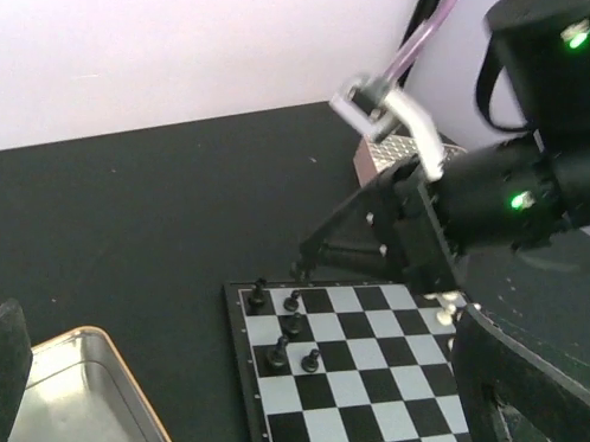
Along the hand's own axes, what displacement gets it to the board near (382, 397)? The TCP reaches the board near (382, 397) after a tool-frame translation of 0.121 m to the right, 0.280 m down and 0.211 m forward.
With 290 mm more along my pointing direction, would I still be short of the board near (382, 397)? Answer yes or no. No
